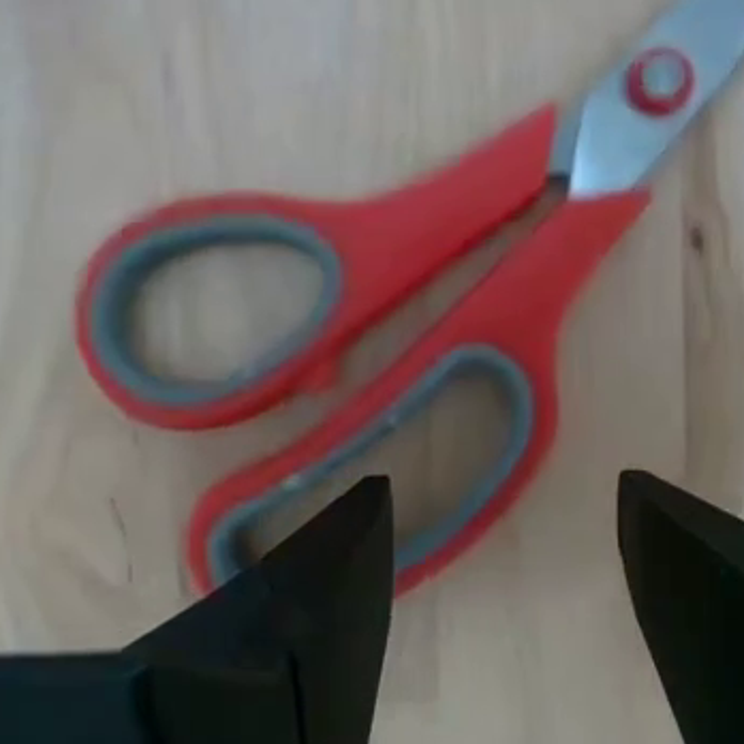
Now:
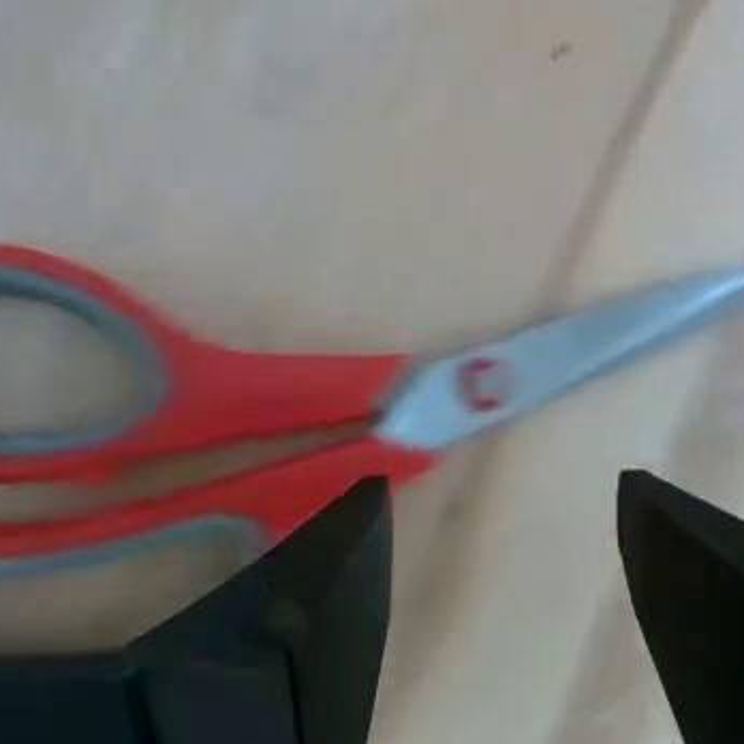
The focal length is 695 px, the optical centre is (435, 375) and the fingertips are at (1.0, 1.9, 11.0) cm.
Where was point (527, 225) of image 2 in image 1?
out of view
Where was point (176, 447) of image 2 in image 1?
[379, 309]
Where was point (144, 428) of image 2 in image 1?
[334, 312]
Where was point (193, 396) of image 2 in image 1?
[367, 258]
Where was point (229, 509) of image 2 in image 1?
[454, 346]
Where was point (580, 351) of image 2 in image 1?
out of view
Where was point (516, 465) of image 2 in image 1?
[742, 154]
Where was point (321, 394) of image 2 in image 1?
[490, 182]
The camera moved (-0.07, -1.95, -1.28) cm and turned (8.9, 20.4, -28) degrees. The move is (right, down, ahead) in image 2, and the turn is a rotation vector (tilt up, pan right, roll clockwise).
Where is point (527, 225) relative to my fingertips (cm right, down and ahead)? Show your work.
In image 1: out of view, so can't triangulate
Depth by eye ≈ 14.9 cm
Right of the camera = (x - centre x) · depth / focal length = (527 - 435) · 14.9 / 695 = 2.0 cm
Down from the camera = (y - centre y) · depth / focal length = (225 - 375) · 14.9 / 695 = -3.2 cm
From the fingertips = (right, down, depth) - fingertips = (2.0, -3.2, 14.9) - (1.0, 1.9, 11.0) = (1.0, -5.1, 3.9) cm
Between the fingers? no
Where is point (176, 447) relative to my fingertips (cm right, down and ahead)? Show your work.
In image 1: (379, 309)
Lens distortion: small
With the camera's turn undone = (379, 309) rotated by (-8.9, -20.4, 28) degrees = (138, 329)
Parallax in y = 329 - 447 = -118 px
Pixels from centre = 329 - 375 = -46 px
Depth = (focal length · move down - pixels from centre · move ahead) / parallax = (695 · (-1.95) - (-46) · (-1.28)) / (-118) = (-1355.25 - 58.88) / (-118) = -1414.13 / (-118) = 12.0 cm
Right of the camera = (x - centre x) · depth / focal length = (176 - 435) · 12.0 / 695 = -4.5 cm
Down from the camera = (y - centre y) · depth / focal length = (447 - 375) · 12.0 / 695 = 1.2 cm
From the fingertips = (right, down, depth) - fingertips = (-4.5, 1.2, 12.0) - (1.0, 1.9, 11.0) = (-5.5, -0.7, 1.0) cm
Between the fingers? no
